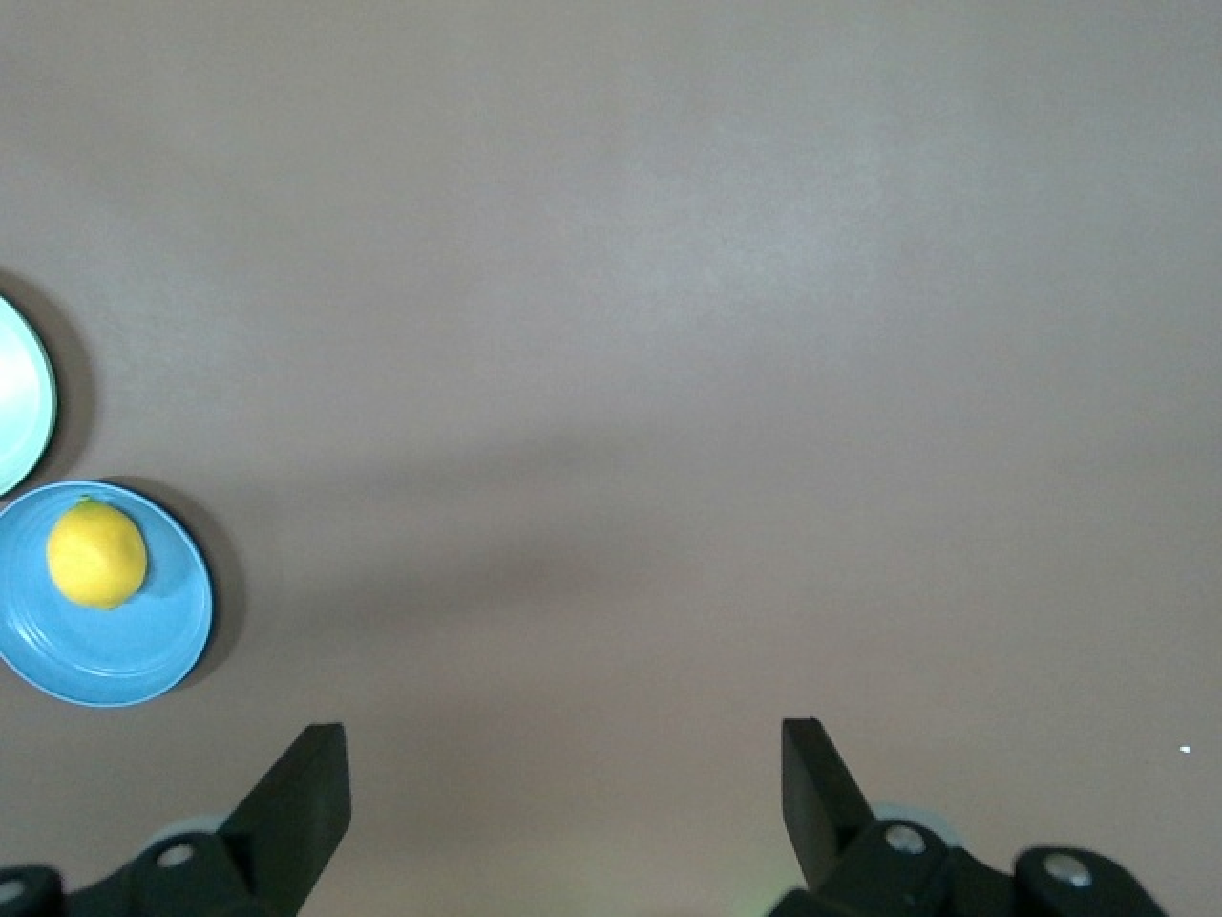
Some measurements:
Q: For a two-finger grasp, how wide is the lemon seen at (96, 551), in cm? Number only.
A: 8.0
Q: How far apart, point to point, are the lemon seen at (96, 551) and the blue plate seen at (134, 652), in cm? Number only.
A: 11.5
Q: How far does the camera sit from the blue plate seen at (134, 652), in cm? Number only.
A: 64.2
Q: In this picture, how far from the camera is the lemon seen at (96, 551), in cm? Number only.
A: 57.9
